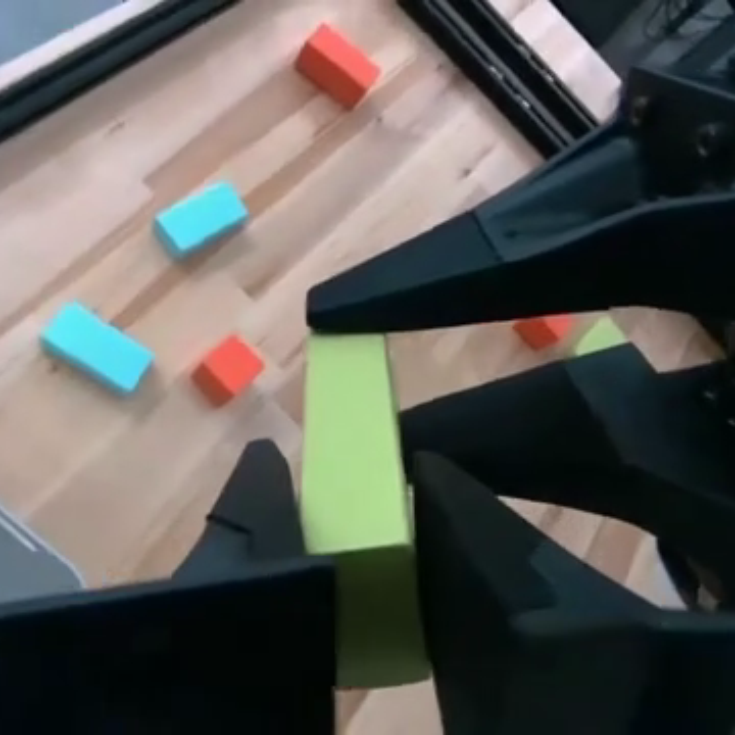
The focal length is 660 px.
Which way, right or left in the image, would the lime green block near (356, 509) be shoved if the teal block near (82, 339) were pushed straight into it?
Right.
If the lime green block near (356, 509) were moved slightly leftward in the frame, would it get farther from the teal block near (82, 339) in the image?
No.
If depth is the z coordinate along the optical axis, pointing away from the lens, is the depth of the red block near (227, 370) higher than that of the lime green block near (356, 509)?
Yes.
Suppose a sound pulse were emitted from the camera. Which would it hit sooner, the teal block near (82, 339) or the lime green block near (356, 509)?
The lime green block.
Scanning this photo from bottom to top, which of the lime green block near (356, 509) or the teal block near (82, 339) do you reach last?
The teal block.
